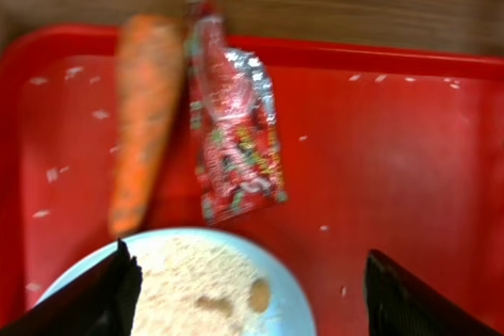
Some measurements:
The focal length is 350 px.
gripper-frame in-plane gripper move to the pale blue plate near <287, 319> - 26 mm to the right, 142 mm down
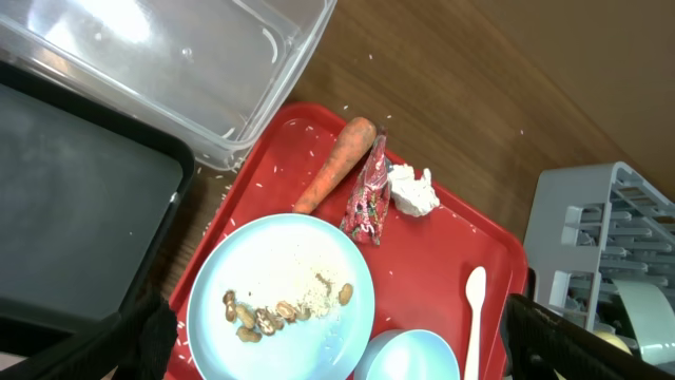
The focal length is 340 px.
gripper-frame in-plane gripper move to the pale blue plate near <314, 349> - 24 mm to the left, 227 mm down
